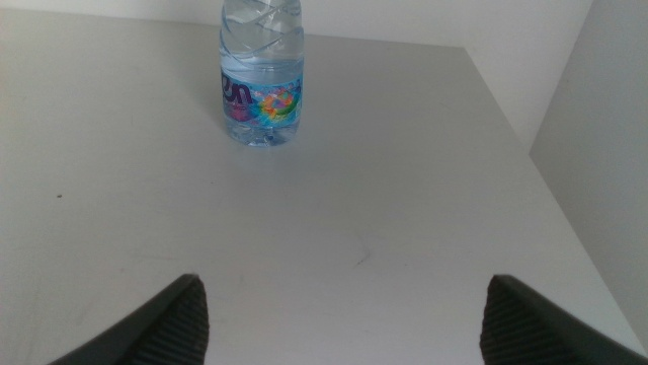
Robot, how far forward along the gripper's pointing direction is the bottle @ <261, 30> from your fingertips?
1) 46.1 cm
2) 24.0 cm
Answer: 2
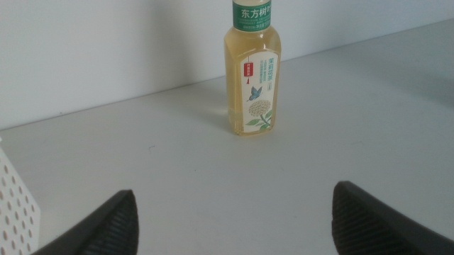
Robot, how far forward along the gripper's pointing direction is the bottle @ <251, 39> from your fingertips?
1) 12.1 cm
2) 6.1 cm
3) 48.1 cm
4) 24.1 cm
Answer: 4
